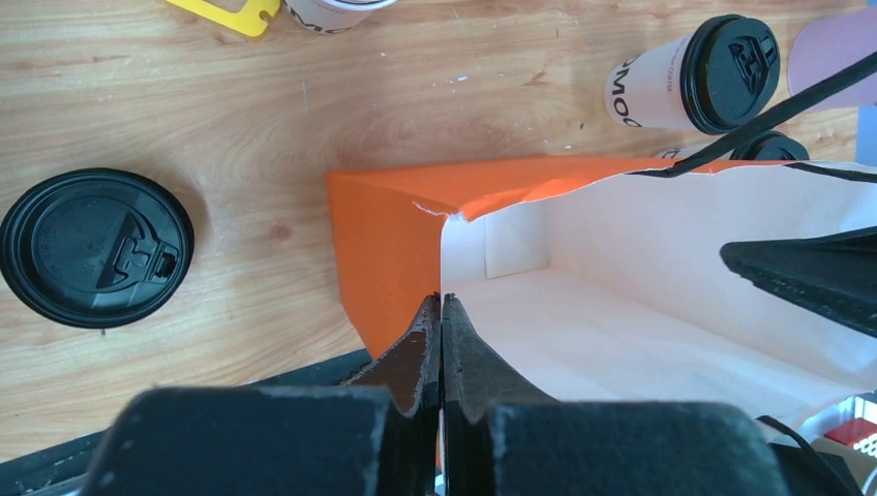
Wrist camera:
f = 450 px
Distance the end effector must still advance to draw even with the black lid at pixel [95, 229]? (Unit: centimetres) Number only.

9.5

The gripper needs to line up with the black lid at pixel [95, 229]; what side-to-side move does that take? (Unit: centimetres) Number only. Positive means right.

-20.9

